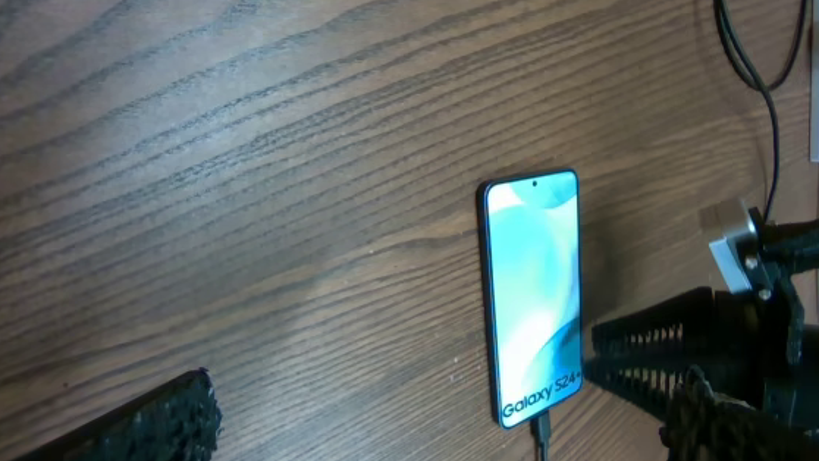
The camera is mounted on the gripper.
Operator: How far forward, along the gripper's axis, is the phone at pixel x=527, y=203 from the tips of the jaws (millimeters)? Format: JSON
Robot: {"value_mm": 190}
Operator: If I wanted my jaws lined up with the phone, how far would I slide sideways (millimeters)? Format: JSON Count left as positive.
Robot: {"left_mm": -45}
